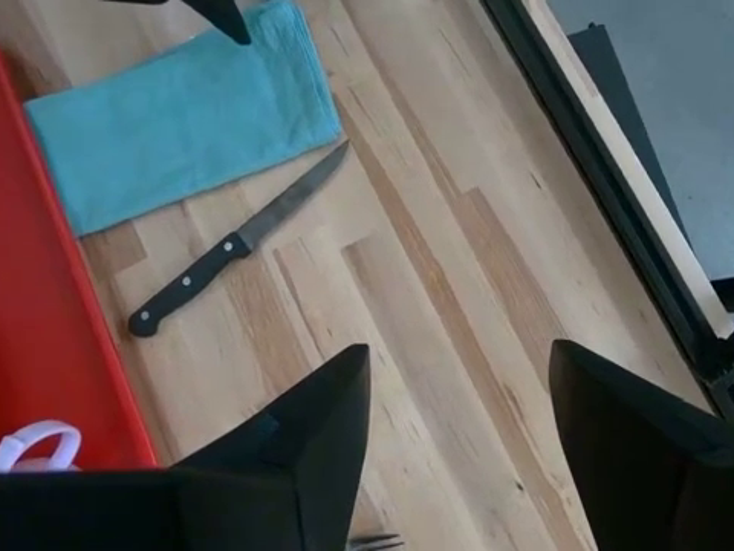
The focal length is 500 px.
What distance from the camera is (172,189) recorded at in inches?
15.46

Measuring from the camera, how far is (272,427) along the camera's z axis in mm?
69

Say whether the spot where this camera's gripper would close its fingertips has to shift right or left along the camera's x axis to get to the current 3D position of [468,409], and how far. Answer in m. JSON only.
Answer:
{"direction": "right", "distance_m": 0.053}

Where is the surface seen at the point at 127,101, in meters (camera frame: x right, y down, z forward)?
(-0.186, -0.136, 0.405)

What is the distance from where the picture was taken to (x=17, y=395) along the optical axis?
15.44 inches

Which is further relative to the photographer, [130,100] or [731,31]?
[731,31]

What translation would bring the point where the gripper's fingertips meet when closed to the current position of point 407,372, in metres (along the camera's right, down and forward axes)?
(0.010, 0.051, 0.249)

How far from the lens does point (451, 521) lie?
1.116ft

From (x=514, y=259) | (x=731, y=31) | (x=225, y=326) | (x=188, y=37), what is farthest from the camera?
(x=731, y=31)

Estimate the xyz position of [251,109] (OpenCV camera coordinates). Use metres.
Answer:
(-0.087, -0.127, 0.389)

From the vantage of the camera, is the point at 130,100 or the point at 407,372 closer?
the point at 407,372

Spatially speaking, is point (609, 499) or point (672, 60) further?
point (672, 60)

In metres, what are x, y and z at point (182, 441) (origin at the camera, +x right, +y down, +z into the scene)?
(-0.133, 0.121, 0.373)

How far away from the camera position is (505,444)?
34.1 centimetres

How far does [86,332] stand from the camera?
39.0 cm

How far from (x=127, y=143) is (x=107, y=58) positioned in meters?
0.08

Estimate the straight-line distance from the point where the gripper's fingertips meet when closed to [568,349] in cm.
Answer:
2.3

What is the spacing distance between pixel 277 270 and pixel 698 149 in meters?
1.19

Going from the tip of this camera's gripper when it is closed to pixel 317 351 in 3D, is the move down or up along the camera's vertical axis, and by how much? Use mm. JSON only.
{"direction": "down", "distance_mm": 36}

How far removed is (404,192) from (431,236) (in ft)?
0.13

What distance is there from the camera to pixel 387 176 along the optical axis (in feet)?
1.23

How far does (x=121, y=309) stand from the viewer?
39.1 centimetres

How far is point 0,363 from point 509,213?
0.40m

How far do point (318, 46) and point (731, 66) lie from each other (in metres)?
1.25

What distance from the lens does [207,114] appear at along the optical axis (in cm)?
39.5

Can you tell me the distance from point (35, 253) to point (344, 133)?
10.04 inches

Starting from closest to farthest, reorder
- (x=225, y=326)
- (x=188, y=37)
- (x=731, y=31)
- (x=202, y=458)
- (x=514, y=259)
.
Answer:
(x=202, y=458) < (x=514, y=259) < (x=225, y=326) < (x=188, y=37) < (x=731, y=31)
